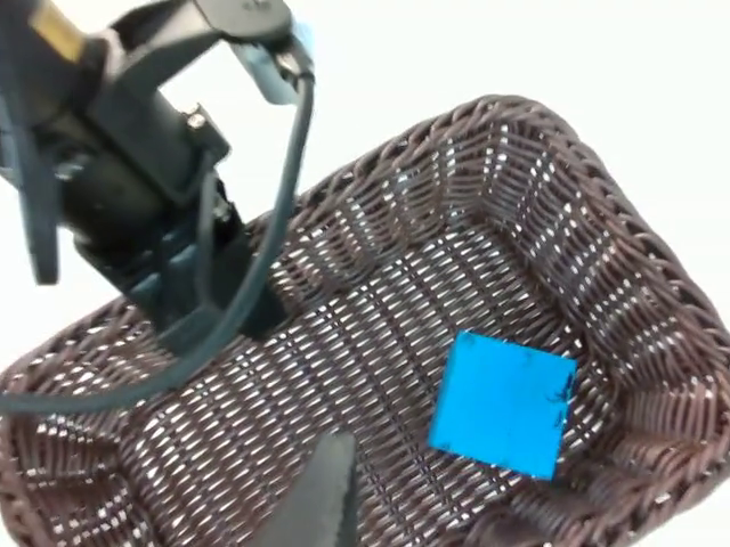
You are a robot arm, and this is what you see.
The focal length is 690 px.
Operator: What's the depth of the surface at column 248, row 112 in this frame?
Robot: 0.534 m
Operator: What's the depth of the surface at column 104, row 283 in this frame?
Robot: 0.498 m
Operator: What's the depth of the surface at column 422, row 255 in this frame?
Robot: 0.413 m
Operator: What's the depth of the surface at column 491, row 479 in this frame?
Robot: 0.382 m
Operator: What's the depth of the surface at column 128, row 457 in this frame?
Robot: 0.407 m
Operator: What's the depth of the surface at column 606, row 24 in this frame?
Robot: 0.538 m
